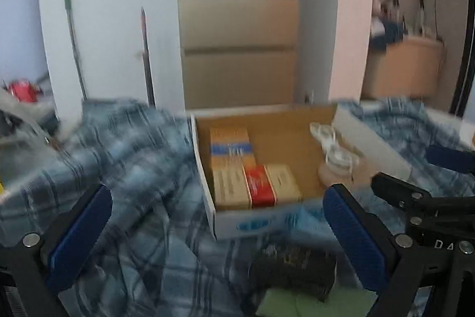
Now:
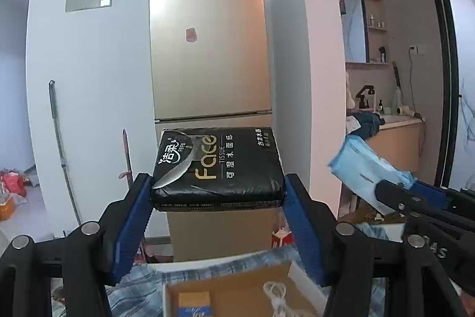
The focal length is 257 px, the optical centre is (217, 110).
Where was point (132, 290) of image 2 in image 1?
[150, 130]
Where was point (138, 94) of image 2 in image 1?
out of view
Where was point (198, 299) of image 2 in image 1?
[234, 135]
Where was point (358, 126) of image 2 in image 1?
[382, 28]
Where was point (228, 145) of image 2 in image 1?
moved
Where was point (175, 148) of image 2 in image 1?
moved
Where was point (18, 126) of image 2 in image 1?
[28, 36]
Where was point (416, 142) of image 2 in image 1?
[436, 65]
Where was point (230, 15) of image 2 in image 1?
out of view
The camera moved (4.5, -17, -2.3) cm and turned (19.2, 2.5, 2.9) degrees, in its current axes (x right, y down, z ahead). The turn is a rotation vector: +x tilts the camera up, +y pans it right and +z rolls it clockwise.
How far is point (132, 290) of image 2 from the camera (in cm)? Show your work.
Same point in image 1: (150, 130)
Lens distortion: too large to triangulate
Depth ~ 36.6 cm
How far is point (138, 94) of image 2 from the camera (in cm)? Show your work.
Same point in image 1: out of view, so can't triangulate
Depth ~ 155.0 cm
